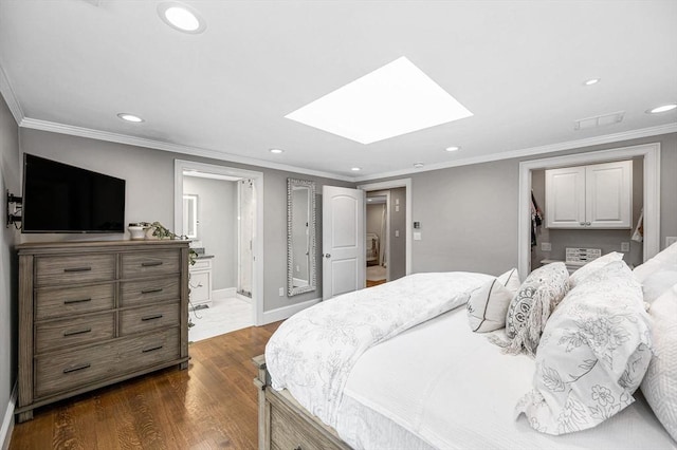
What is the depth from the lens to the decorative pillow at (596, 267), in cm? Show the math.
Edge pixels: (569, 285), (623, 254)
Physical size across the view ≈ 36.3 cm
Size in pixels = √((623 - 569)² + (285 - 254)²) = 62 px
Focal length ≈ 280 px
Distance = focal length · physical size / size in pixels = 280 · 36.3 / 62 = 163.9 cm
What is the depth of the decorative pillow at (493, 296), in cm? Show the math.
Edge pixels: (511, 269), (487, 333)
Physical size across the view ≈ 36.0 cm
Size in pixels = √((511 - 487)² + (333 - 269)²) = 68 px
Distance = focal length · physical size / size in pixels = 280 · 36.0 / 68 = 148.2 cm
